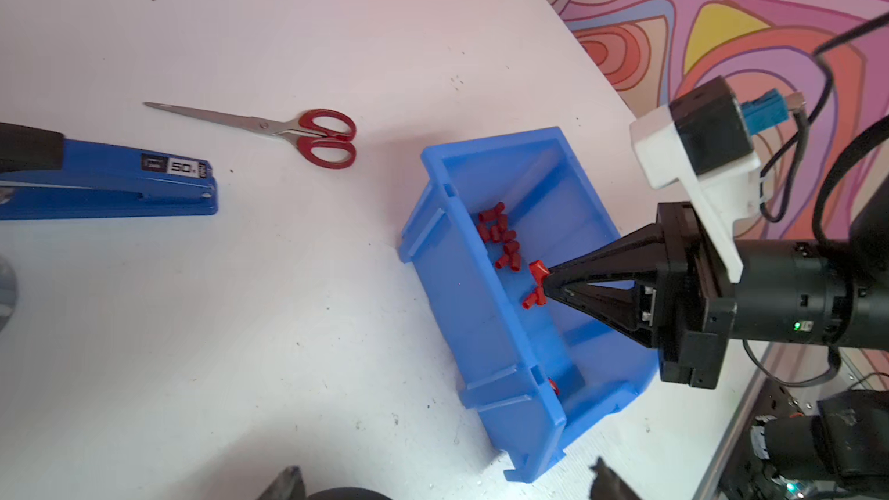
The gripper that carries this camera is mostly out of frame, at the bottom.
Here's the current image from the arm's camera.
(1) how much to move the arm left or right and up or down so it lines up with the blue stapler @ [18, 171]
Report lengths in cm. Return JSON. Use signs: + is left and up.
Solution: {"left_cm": 27, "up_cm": 3}
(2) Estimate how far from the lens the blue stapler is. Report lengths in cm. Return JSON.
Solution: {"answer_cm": 24}
